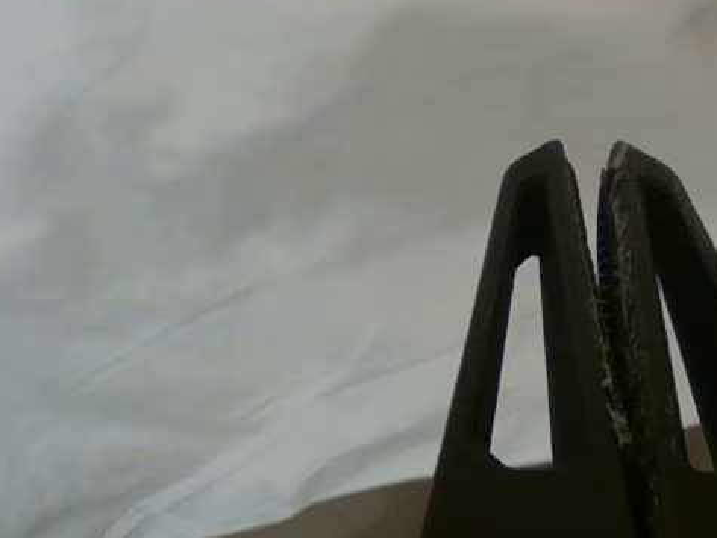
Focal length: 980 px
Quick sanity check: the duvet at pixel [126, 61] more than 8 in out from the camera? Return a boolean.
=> True
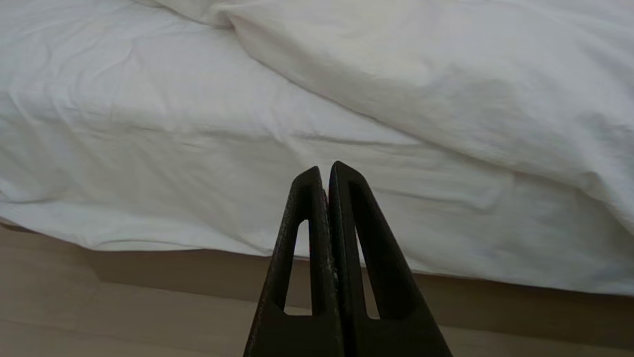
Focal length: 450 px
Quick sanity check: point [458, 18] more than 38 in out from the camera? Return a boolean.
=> False
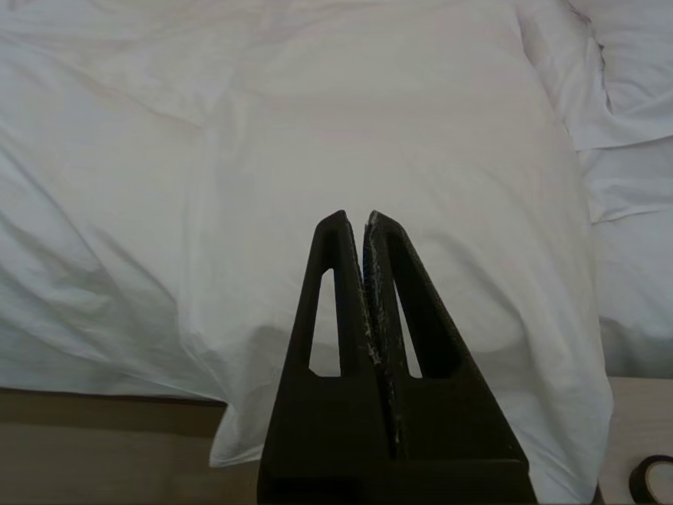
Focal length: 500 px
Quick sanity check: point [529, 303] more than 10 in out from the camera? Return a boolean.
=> True
